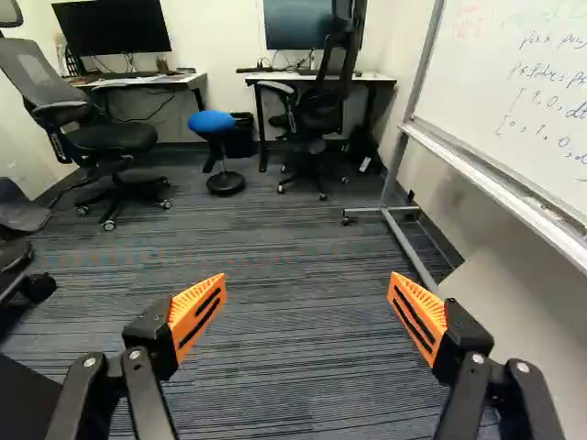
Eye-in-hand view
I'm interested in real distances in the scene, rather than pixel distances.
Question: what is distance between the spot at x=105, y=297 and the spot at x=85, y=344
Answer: approximately 245 millimetres

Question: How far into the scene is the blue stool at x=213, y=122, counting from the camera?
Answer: approximately 1477 millimetres

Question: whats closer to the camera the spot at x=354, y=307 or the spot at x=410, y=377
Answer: the spot at x=410, y=377

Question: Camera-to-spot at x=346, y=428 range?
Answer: approximately 742 millimetres

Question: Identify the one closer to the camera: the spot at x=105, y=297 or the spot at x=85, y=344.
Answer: the spot at x=85, y=344

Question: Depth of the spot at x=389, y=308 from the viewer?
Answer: approximately 1085 millimetres

